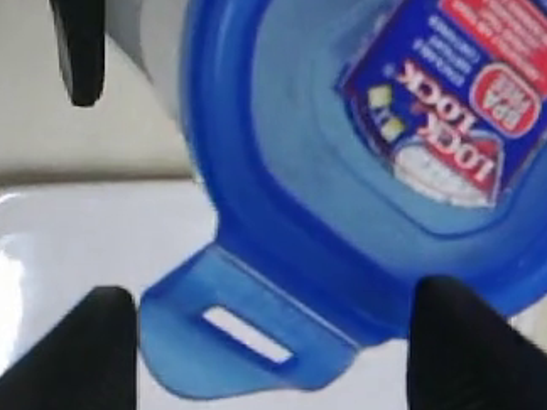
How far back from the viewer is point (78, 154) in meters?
0.276

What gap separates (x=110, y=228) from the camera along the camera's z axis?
289mm

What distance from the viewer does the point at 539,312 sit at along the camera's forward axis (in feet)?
1.335

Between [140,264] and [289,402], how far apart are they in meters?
0.099

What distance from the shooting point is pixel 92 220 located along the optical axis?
285mm

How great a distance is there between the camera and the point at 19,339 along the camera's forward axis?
289mm

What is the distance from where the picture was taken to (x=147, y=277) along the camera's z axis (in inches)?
11.93

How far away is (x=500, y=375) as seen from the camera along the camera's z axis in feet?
0.295

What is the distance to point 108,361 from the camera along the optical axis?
0.098m

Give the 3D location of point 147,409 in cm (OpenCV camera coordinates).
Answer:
(-4.8, 7.8, 32.4)

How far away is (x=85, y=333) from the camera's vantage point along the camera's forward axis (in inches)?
3.84

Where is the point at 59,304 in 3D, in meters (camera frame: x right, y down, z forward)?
(-0.074, 0.035, 0.291)

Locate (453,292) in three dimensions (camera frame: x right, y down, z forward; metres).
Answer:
(0.024, 0.012, 0.112)
